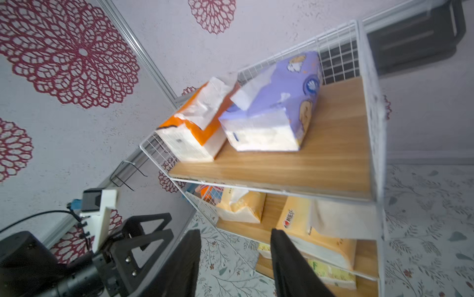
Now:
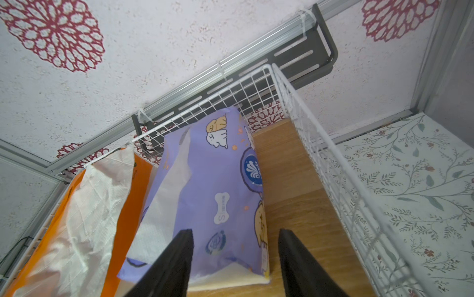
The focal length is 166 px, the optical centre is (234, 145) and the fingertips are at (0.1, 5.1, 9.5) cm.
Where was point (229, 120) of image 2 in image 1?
[307, 58]
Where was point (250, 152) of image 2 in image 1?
[314, 76]
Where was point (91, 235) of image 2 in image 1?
[210, 102]
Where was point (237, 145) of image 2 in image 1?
[307, 71]
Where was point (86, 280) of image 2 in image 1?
[206, 113]
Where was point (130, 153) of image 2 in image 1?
[235, 75]
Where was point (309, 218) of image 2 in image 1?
[343, 129]
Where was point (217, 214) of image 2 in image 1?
[280, 98]
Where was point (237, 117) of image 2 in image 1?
[314, 57]
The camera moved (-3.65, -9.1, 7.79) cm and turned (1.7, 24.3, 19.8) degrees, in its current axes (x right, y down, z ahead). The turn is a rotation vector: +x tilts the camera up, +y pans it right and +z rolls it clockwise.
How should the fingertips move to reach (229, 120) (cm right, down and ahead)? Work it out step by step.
Same point in image 1: (307, 58)
Lens distortion: small, but non-square pixels can throw off triangulation
Depth by eye ~ 16.9 cm
Right of the camera ~ -0.6 cm
Down from the camera ~ -2.4 cm
From the fingertips = (right, down, depth) - fingertips = (-0.6, -2.4, 16.9) - (0.1, 5.1, 9.5) = (-0.7, -7.5, 7.4) cm
If I closed now, would that point be between the fingertips? no
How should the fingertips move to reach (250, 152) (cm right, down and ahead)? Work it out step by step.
Same point in image 1: (314, 76)
Lens distortion: small, but non-square pixels can throw off triangulation
Depth by eye ~ 14.4 cm
Right of the camera = (x - centre x) * depth / focal length = (250 - 234) * 14.4 / 166 = 1.4 cm
Down from the camera = (y - centre y) * depth / focal length = (152 - 145) * 14.4 / 166 = 0.6 cm
From the fingertips = (right, down, depth) - fingertips = (1.4, 0.6, 14.4) - (0.1, 5.1, 9.5) = (1.3, -4.5, 4.9) cm
If I closed now, would that point be between the fingertips? no
